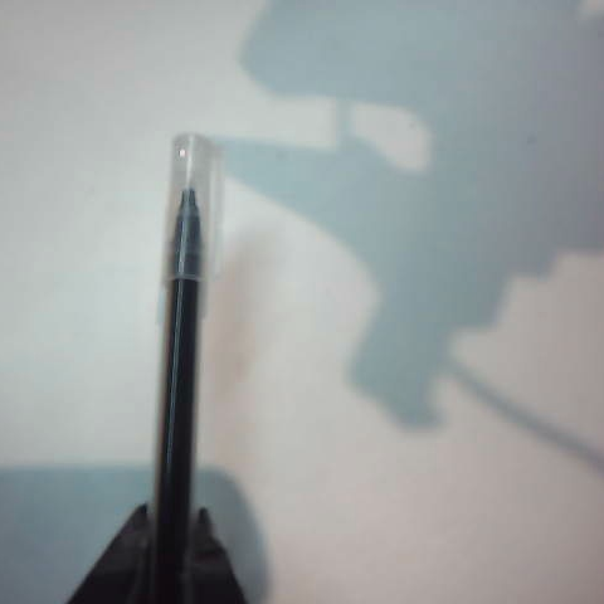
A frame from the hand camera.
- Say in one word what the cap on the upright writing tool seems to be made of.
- Plastic
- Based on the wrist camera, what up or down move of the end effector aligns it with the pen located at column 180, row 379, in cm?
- 1.4 cm up
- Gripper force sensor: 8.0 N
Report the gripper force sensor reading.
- The gripper force sensor reads 8.0 N.
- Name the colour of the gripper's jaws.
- The gripper's jaws are black.
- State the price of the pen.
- Can't tell from the photo.
